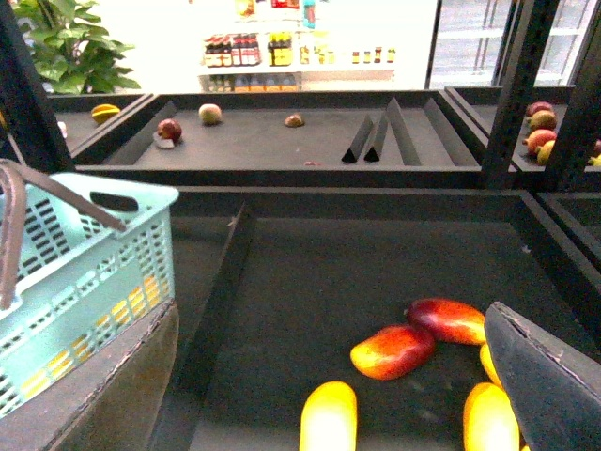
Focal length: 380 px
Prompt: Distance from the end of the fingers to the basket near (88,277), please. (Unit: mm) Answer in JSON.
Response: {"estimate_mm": 380}

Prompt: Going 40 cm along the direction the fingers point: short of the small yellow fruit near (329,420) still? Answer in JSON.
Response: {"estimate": false}

